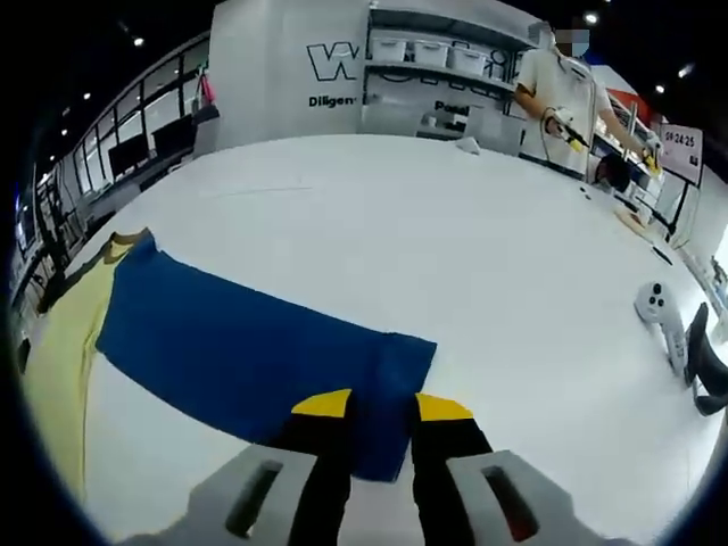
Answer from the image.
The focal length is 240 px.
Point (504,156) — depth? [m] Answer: roughly 0.737 meters
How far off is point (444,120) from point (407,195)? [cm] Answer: roughly 223.2 centimeters
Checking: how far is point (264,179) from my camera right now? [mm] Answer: roughly 384 millimeters
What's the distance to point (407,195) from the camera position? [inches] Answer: roughly 12.8 inches
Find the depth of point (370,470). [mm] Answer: roughly 89 millimeters
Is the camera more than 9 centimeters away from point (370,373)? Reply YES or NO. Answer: YES
